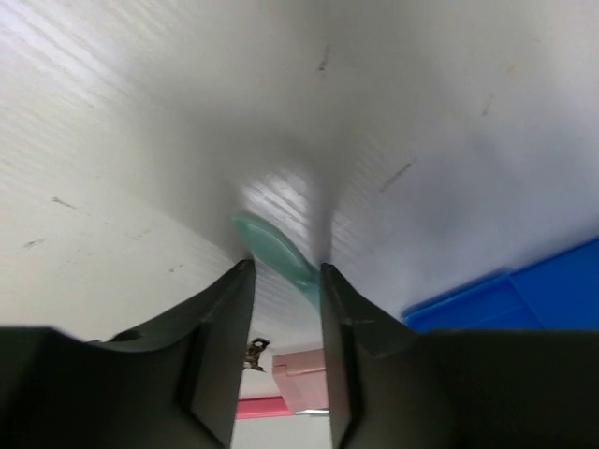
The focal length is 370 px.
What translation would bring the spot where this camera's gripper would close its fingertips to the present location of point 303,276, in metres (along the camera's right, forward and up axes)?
(0.008, 0.004, -0.004)

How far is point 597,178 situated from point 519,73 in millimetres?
59

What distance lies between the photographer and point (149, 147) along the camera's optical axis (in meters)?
0.111

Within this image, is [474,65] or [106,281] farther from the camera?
[106,281]

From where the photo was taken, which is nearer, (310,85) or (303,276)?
(310,85)

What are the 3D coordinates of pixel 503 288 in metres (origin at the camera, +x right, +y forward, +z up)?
(0.090, 0.160, -0.027)

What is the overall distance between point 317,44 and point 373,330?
0.072 m

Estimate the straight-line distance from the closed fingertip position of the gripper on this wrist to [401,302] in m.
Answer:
0.063

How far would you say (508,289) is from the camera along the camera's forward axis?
0.521 ft

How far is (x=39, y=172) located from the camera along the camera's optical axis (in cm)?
11.4

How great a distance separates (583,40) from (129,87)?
12.3 centimetres

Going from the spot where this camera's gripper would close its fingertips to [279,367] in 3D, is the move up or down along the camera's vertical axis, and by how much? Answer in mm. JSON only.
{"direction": "down", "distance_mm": 58}

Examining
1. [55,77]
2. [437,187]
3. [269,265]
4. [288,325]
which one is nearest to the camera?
[55,77]

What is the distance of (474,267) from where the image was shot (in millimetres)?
161

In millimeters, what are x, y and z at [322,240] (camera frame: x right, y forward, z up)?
(9, 143, -5)

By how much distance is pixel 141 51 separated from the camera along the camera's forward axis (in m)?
0.093

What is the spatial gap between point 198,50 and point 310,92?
31 mm

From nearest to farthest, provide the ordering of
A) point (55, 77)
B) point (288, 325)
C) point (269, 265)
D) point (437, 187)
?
point (55, 77) < point (437, 187) < point (269, 265) < point (288, 325)

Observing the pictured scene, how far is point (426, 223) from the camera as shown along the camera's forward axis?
141 mm

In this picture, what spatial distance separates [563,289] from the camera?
5.82 inches

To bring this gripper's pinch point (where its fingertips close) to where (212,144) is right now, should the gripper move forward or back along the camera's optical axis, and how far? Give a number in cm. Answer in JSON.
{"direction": "back", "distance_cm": 3.7}

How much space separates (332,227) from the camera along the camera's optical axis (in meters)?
0.139

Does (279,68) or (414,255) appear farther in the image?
(414,255)

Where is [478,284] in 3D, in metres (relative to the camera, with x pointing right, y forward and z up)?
(0.082, 0.168, -0.026)

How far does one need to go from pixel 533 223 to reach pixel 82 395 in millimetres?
158

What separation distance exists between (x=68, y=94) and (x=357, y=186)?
0.090 m

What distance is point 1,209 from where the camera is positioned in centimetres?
12.2
